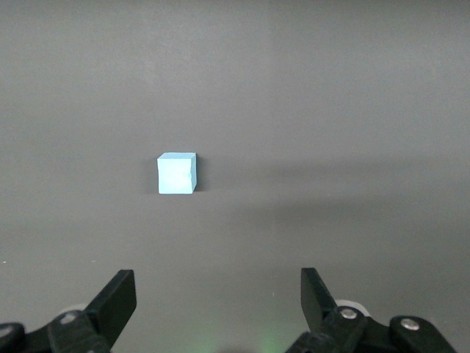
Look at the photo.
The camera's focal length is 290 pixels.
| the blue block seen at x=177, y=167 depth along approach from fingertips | 32.6 cm |
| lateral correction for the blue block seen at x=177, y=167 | left |
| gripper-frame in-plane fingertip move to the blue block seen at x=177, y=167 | left: 9.2 cm, then up: 5.5 cm |
